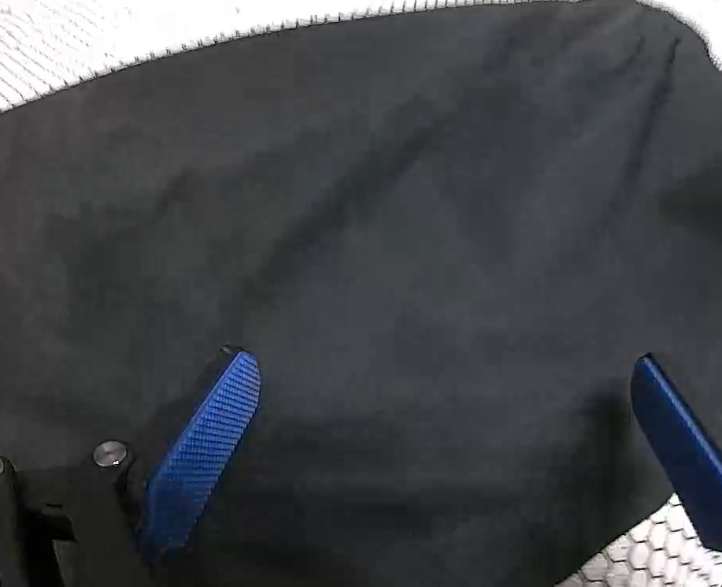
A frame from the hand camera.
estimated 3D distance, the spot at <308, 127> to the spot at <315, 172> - 1.2 inches
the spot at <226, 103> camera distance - 8.8 inches
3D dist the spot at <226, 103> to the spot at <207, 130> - 0.9 inches
